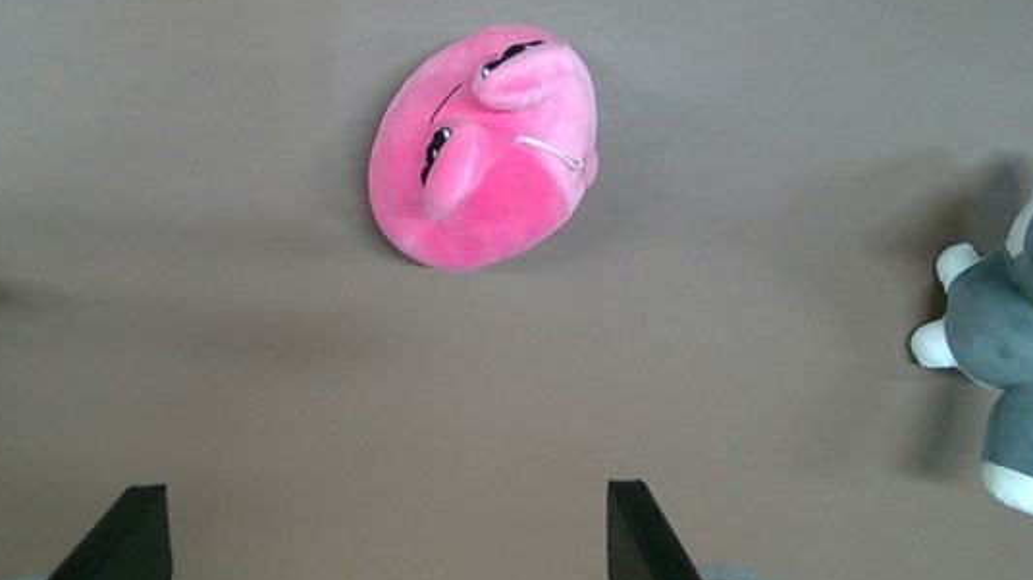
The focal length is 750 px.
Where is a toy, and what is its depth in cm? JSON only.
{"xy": [486, 149], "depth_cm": 45.8}
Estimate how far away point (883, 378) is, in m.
0.66
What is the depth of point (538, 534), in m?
0.66
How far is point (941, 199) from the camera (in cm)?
63.5
